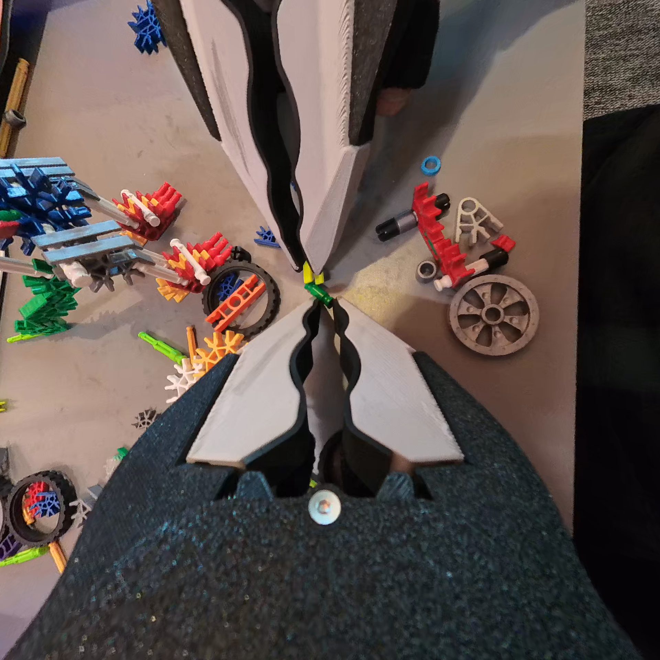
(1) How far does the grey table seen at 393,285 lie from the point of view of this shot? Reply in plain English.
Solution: I'd say 14.8 cm.
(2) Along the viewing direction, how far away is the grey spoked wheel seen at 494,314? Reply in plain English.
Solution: The depth is 13.4 cm.
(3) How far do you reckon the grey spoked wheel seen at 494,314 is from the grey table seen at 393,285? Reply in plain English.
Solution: I'd say 5.0 cm.
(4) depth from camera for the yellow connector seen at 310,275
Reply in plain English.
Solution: The depth is 14.7 cm.
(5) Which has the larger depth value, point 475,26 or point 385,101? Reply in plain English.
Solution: Probably point 475,26.
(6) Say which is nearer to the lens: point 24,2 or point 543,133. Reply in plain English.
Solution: Pretty sure it's point 543,133.
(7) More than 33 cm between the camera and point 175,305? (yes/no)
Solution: No.
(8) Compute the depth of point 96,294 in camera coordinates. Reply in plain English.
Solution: That's 19.0 cm.
